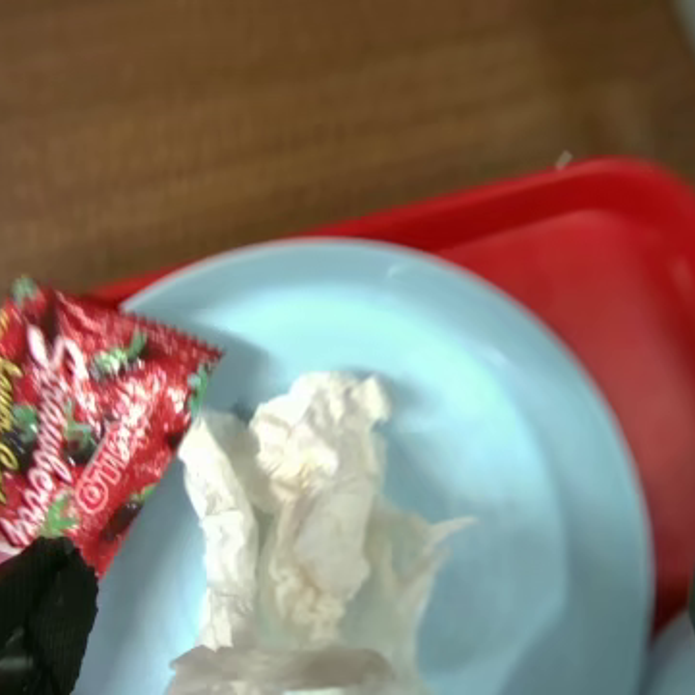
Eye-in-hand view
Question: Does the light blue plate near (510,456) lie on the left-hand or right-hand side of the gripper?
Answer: Right

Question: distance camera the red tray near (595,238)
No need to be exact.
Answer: 230 mm

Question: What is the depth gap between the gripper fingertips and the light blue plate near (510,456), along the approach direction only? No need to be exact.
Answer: 94 mm

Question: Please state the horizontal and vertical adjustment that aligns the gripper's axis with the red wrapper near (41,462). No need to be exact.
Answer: Left 88 mm, then down 22 mm

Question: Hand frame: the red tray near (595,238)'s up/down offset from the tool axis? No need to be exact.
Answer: Up 8 mm

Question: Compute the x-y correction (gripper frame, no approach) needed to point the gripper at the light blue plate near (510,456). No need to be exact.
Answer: Right 38 mm, then down 46 mm

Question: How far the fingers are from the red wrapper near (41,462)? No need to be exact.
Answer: 107 mm

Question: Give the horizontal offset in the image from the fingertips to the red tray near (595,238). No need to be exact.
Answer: Right 74 mm

